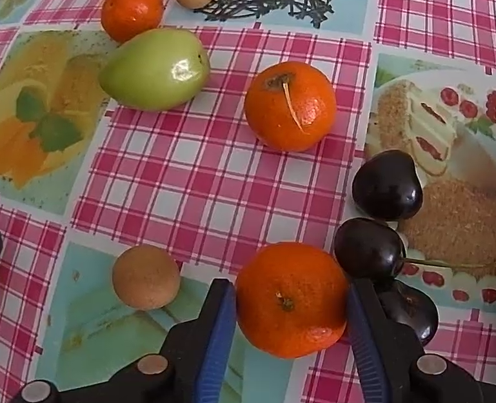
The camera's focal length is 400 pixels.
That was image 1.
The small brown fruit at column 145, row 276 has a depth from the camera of 0.143 m.
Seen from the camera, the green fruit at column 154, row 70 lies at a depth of 0.161 m.
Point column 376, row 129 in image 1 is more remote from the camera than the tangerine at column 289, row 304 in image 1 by 0.051 m.
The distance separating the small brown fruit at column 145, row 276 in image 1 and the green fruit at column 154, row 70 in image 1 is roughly 0.086 m.
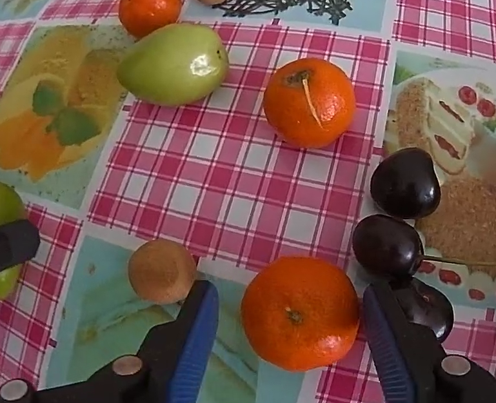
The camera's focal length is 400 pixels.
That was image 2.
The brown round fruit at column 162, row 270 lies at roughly 0.145 m from the camera.
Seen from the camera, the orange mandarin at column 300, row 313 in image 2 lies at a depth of 0.116 m.
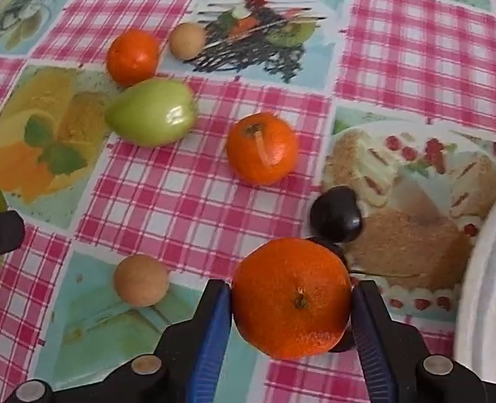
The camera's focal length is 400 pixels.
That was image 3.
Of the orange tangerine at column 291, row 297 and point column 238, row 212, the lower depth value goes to the orange tangerine at column 291, row 297.
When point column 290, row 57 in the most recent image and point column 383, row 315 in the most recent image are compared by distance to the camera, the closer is point column 383, row 315 in the most recent image.
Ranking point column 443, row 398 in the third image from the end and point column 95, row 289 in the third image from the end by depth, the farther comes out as point column 95, row 289 in the third image from the end.
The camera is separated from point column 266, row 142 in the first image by 0.160 m.
